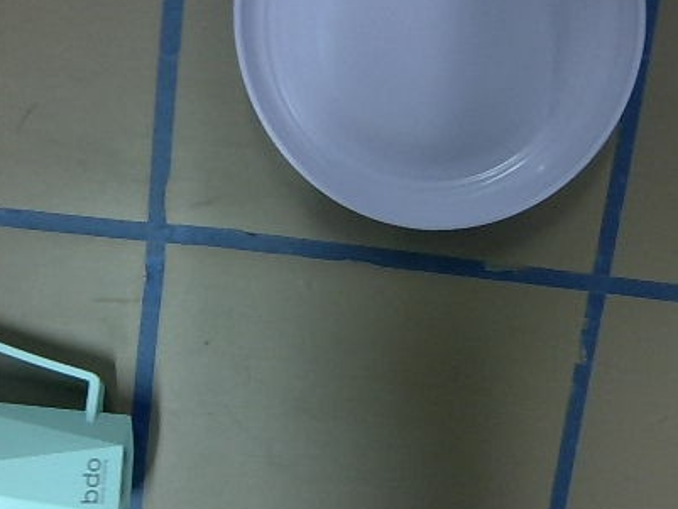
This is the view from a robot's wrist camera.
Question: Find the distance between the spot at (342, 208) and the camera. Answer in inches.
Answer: 16.5 inches, roughly.

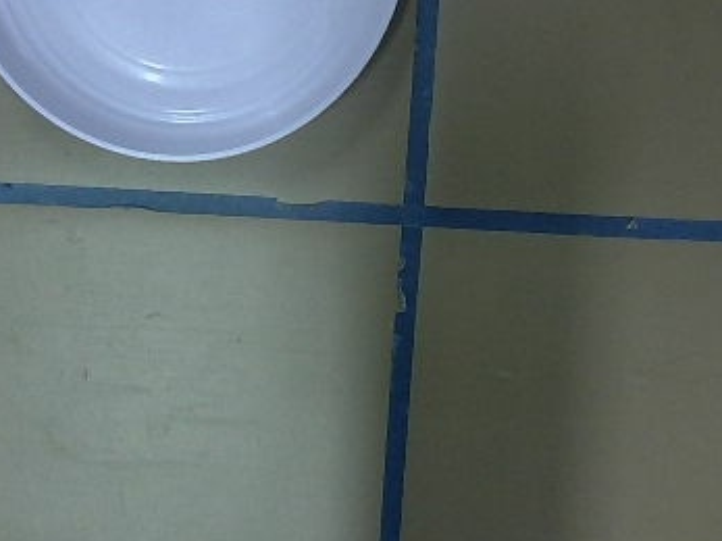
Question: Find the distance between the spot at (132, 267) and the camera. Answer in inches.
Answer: 17.9 inches, roughly.

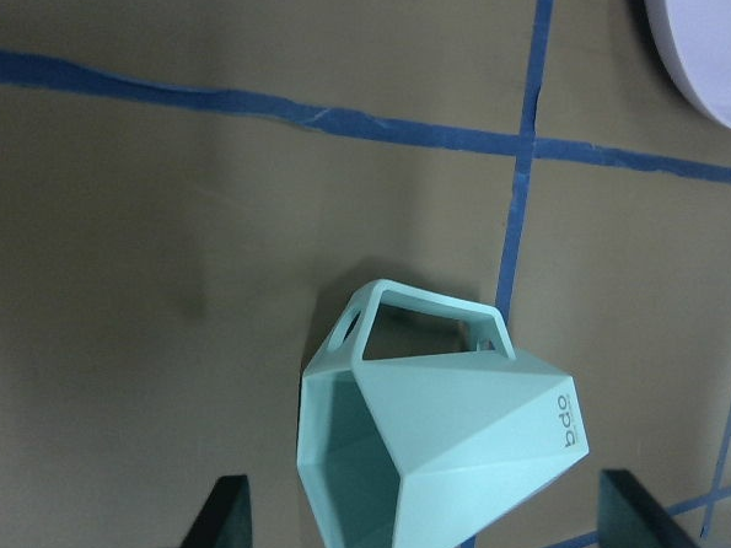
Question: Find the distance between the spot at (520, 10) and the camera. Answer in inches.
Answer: 10.1 inches, roughly.

